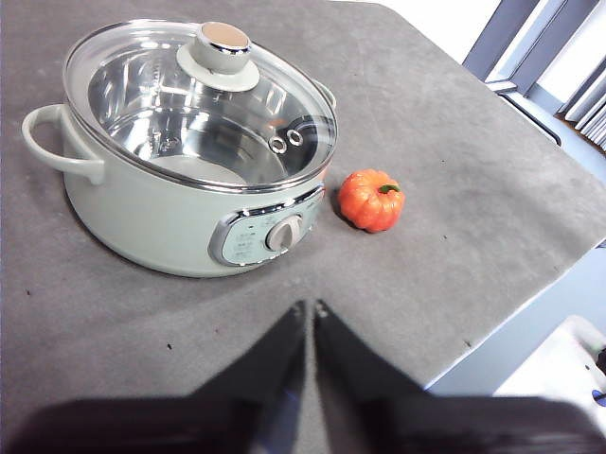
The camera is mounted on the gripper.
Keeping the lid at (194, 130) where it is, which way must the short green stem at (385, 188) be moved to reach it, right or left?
Left
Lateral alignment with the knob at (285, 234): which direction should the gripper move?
Left
